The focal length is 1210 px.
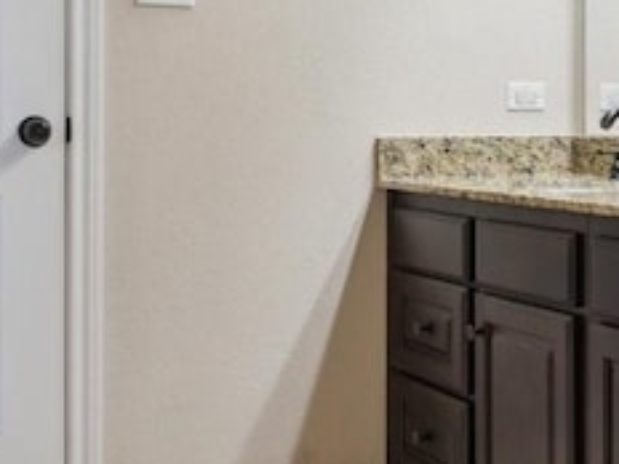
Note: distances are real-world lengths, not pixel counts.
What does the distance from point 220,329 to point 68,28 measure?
72 centimetres

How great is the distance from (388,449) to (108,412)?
666mm

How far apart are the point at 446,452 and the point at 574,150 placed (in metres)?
0.87

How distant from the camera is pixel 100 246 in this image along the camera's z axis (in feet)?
8.55

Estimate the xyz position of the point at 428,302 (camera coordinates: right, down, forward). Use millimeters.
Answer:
(262, 155, 2692)

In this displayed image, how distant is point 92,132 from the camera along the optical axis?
8.43ft

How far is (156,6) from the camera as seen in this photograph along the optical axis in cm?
261

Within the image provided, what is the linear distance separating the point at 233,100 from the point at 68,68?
36cm

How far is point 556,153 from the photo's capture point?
9.92 ft

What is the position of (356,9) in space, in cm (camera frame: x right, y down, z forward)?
(11, -52, 280)

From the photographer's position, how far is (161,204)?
267cm

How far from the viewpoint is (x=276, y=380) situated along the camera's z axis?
2815mm

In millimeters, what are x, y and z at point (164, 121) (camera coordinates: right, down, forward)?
(-305, -238, 2645)

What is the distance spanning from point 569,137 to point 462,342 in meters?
0.76

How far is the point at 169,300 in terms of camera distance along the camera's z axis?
2693 millimetres

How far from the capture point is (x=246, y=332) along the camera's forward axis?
2774 mm

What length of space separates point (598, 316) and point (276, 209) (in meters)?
0.91

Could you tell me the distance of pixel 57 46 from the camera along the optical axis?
8.31 ft
